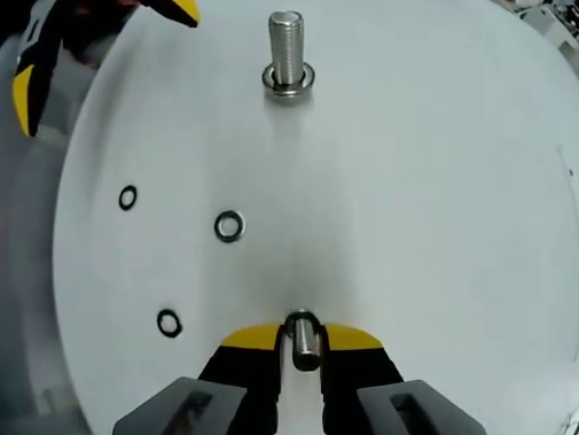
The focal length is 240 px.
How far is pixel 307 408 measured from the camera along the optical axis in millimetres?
116

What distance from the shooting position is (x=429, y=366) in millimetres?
117

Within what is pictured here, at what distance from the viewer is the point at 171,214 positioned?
14.6 cm

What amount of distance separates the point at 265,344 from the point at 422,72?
23.5cm

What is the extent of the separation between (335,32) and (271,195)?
17.5cm

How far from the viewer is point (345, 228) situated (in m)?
0.140

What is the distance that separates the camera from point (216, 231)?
14.2 cm

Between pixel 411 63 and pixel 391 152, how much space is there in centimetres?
10.7

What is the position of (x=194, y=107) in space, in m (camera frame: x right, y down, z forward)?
(-0.074, -0.085, 0.164)

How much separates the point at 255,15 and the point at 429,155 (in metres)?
0.224

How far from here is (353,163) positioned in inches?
5.85

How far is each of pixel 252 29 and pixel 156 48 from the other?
11.1 cm

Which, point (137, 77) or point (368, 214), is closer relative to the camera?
point (368, 214)

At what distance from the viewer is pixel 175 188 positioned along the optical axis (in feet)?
0.492

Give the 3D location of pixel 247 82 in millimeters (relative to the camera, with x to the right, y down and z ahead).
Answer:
(-33, -106, 167)

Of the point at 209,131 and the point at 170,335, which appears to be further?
the point at 209,131

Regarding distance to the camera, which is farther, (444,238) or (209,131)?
(209,131)

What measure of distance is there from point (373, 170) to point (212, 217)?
4.14 inches

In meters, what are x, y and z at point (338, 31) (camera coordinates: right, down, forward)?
(0.047, -0.179, 0.180)

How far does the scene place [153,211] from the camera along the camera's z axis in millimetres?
147

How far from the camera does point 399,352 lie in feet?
0.399
